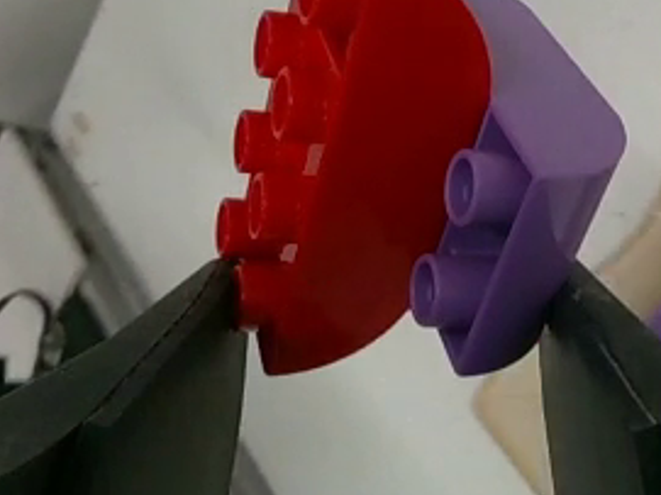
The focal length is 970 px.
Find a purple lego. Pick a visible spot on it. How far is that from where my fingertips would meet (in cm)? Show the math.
Where the fingertips would meet: at (395, 276), depth ≈ 14.9 cm
Purple lego: at (525, 191), depth ≈ 11.1 cm
Forward = object depth - fingertip depth = 11.1 - 14.9 = -3.8 cm
Right of the fingertips ≈ 1.6 cm
Down from the fingertips ≈ -1.5 cm
Straight-line distance = √(forward² + right² + down²) = √((-3.8)² + 1.6² + (-1.5)²) = 4.4 cm
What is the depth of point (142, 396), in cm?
9.2
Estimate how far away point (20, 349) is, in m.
0.68
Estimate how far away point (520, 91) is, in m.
0.12
